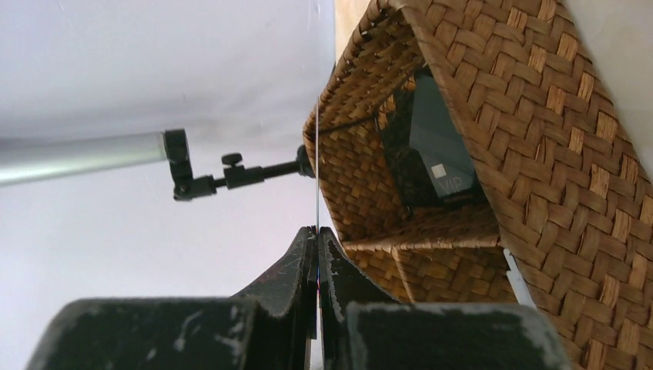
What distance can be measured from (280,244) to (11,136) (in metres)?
0.35

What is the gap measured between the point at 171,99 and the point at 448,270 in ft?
0.99

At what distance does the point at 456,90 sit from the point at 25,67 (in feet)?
1.10

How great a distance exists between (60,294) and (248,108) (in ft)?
1.07

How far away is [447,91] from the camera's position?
0.12 metres

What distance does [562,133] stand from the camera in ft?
0.41

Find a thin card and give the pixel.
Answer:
(316, 154)

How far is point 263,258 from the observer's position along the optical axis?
53.7cm

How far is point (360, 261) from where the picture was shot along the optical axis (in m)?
0.29

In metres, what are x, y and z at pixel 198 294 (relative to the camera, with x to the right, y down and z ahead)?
(-0.199, 0.165, 0.514)

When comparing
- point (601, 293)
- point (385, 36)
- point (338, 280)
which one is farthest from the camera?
point (385, 36)

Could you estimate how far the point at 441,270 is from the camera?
0.21m

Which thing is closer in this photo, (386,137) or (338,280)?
(338,280)

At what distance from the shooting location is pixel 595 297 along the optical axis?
0.12 metres

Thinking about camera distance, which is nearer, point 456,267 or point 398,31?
point 398,31

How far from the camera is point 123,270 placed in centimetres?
42.8

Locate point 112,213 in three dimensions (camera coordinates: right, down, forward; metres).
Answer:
(-0.245, 0.029, 0.378)

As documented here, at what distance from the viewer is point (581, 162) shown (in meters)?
0.12
